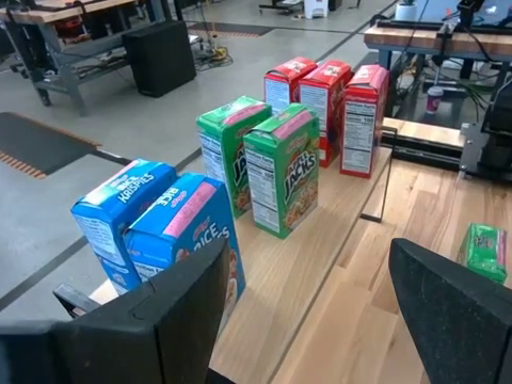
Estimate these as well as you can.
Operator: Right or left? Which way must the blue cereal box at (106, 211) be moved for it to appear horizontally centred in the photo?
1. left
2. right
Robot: 2
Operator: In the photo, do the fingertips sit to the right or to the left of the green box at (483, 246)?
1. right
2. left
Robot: 2
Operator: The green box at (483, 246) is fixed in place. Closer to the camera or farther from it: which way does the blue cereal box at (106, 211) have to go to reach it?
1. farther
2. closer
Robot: 1
